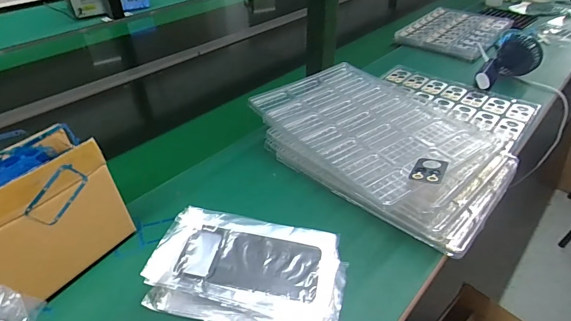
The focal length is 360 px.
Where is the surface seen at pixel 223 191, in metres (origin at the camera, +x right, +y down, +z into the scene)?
(-0.095, 0.048, 0.556)

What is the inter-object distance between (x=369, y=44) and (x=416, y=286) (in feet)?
2.776

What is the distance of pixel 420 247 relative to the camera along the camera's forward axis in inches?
18.30

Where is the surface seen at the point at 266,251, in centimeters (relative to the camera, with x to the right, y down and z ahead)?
(-2.2, 10.6, 42.1)

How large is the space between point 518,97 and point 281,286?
628mm

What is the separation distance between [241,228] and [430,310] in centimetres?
69.1

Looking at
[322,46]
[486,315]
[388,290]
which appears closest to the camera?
[388,290]

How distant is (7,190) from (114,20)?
105.3cm

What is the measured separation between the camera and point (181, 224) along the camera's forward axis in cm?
44.9

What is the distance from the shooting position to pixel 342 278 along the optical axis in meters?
0.419

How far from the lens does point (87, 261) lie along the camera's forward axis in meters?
0.443

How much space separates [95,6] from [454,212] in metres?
1.284

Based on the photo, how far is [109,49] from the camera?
4.199 feet

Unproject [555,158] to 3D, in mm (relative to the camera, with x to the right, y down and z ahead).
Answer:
(972, -9, 1303)

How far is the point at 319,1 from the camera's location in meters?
0.616

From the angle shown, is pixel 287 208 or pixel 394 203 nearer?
pixel 394 203

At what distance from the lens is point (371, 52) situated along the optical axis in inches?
42.05

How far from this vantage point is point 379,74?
32.93 inches

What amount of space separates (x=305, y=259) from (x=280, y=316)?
0.222ft

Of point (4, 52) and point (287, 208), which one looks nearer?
point (287, 208)

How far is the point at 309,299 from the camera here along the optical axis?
38.0 centimetres

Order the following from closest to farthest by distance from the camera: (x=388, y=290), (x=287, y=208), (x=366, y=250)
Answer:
(x=388, y=290) < (x=366, y=250) < (x=287, y=208)
